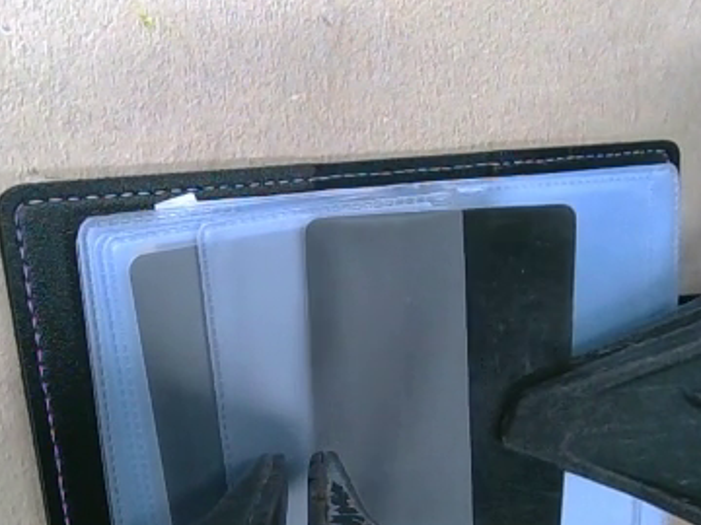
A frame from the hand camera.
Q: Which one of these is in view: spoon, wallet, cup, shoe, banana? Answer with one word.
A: Wallet
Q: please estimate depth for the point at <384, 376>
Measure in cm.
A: ~15.2 cm
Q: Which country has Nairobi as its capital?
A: Kenya
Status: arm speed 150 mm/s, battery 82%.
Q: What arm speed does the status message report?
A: 150 mm/s
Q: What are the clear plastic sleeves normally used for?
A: Holding cards or small papers
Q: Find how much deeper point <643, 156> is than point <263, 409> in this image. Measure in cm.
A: ~4.4 cm
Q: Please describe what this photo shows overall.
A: A black wallet or card holder with stitched edges lies open on a beige, textured surface. It has a stack of clear plastic sleeves with rounded cutouts. Dark gripper parts reach in from the bottom and the right.
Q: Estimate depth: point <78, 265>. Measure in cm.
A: ~13.1 cm
